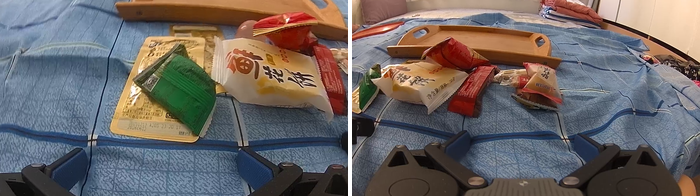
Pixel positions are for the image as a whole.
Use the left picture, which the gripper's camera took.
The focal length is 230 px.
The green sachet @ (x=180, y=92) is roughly 40mm across.
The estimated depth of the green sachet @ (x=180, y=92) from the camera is 165mm.
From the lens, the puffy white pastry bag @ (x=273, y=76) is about 161mm away.
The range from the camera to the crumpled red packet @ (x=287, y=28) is 186mm.
